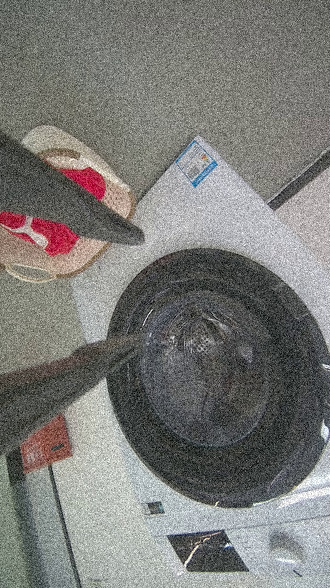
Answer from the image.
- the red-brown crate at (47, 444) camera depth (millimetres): 1697
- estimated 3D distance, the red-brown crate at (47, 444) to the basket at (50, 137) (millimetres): 2034
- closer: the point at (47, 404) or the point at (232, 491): point at (47, 404)
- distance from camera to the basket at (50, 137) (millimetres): 388
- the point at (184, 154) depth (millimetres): 605
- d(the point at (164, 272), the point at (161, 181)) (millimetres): 278
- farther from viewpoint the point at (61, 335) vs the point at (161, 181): point at (61, 335)
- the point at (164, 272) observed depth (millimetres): 552
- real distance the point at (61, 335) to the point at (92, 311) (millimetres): 608
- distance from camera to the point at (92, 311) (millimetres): 743
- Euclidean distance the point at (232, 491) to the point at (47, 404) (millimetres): 496
